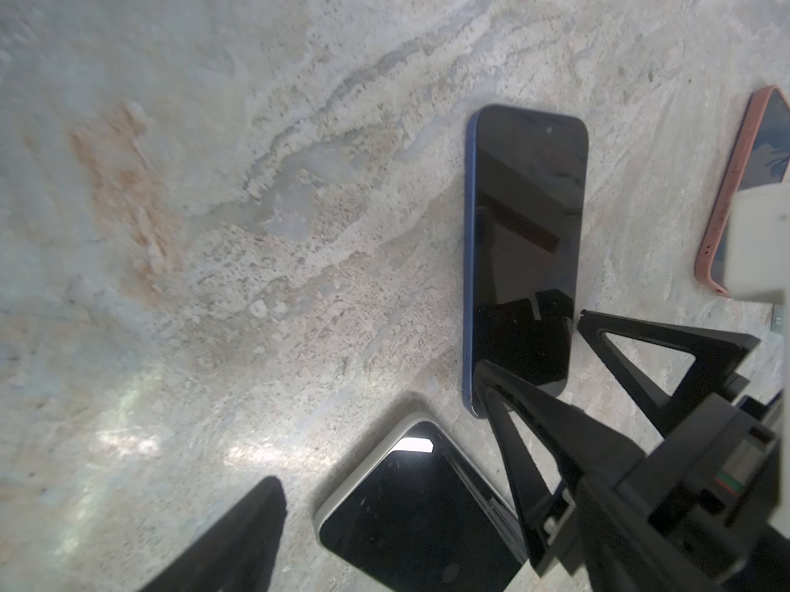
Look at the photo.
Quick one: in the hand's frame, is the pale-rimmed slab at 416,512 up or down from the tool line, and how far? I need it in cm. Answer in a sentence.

Shift 7.6 cm down.

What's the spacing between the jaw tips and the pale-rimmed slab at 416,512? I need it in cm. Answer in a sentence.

That's about 8.8 cm.

